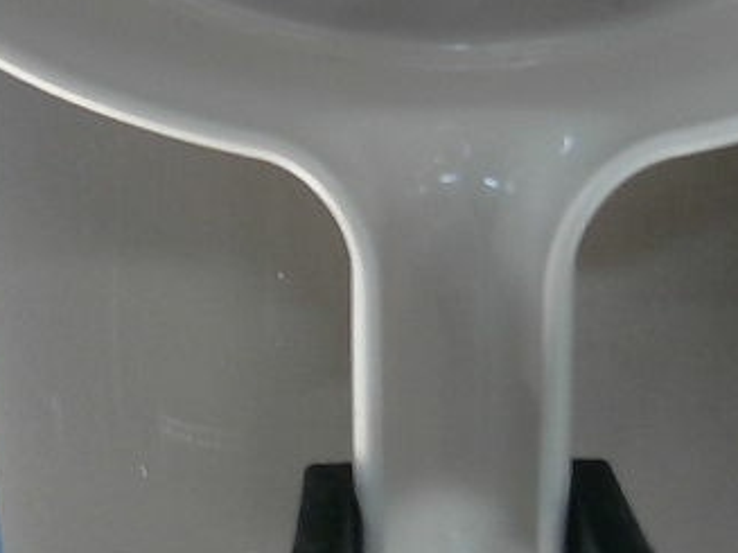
Work out which of the spot at (32, 441) and the handle at (461, 493) is closer to the camera.
1. the spot at (32, 441)
2. the handle at (461, 493)
2. the handle at (461, 493)
I'm checking: the spot at (445, 206) further than 30 cm from the camera?
1. Yes
2. No
2. No
Estimate depth: the spot at (48, 409).
1. 23.9 cm
2. 10.9 cm
1. 23.9 cm
Of the spot at (71, 179) and the spot at (486, 127), which one is farther from the camera?
1. the spot at (486, 127)
2. the spot at (71, 179)
2. the spot at (71, 179)
